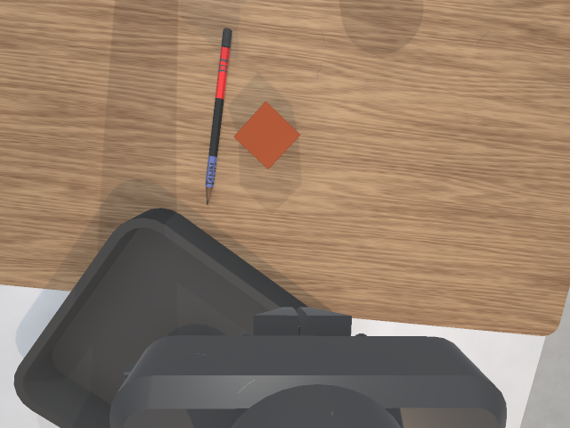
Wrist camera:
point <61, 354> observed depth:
37 cm
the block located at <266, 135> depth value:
29 cm
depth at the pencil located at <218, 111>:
32 cm
